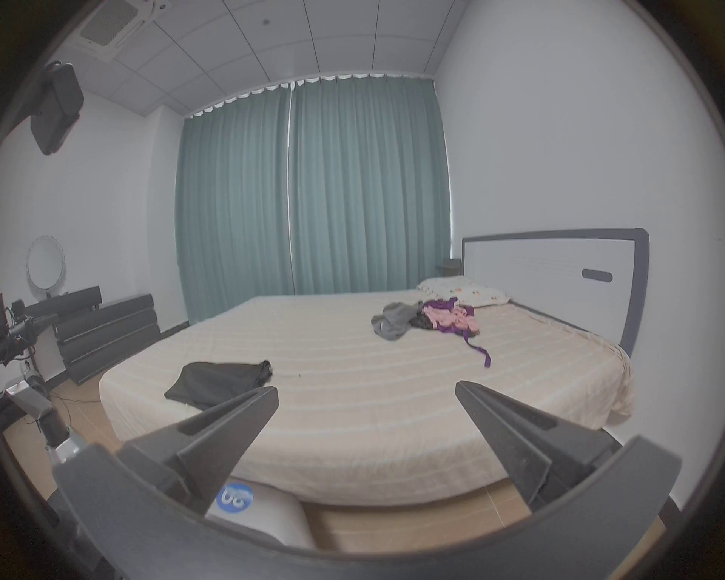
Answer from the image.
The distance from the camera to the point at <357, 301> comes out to 1.456 meters.
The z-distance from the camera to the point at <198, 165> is 1.716 meters.
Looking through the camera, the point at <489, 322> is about 0.847 meters away.
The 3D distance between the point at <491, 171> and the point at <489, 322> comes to 1.121 meters.
